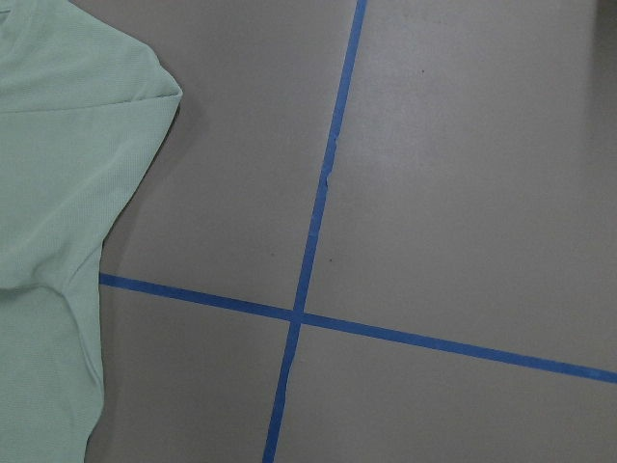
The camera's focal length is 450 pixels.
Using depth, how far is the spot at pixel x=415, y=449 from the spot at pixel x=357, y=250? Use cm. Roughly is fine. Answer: The distance of the spot at pixel x=415, y=449 from the spot at pixel x=357, y=250 is about 18 centimetres.
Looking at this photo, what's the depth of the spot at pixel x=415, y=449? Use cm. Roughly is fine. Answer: The spot at pixel x=415, y=449 is at a depth of 39 centimetres.
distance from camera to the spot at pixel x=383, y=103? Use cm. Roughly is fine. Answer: The spot at pixel x=383, y=103 is at a depth of 44 centimetres.
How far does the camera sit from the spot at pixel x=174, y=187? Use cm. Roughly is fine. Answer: From where the picture was taken, the spot at pixel x=174, y=187 is about 42 centimetres away.
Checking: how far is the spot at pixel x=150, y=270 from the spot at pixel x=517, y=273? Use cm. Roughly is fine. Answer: Between the spot at pixel x=150, y=270 and the spot at pixel x=517, y=273, the distance is 34 centimetres.
